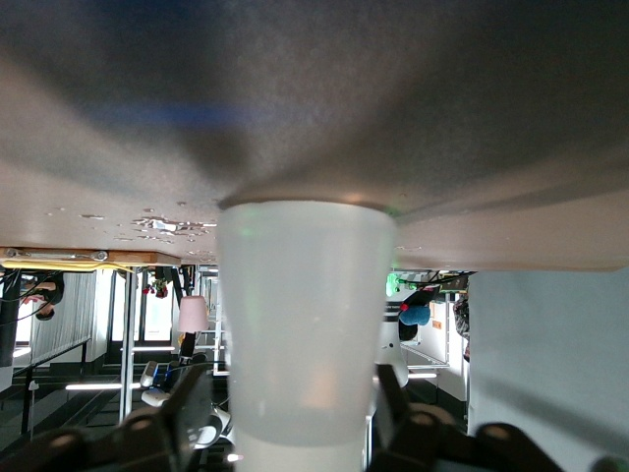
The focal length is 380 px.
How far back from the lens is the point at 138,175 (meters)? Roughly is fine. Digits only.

0.10

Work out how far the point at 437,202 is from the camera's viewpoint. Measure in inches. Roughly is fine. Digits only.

5

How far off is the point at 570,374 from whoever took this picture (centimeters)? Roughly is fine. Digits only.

149

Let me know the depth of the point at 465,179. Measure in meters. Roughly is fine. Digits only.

0.09

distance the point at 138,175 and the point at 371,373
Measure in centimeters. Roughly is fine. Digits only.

10

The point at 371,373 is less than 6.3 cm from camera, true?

No.

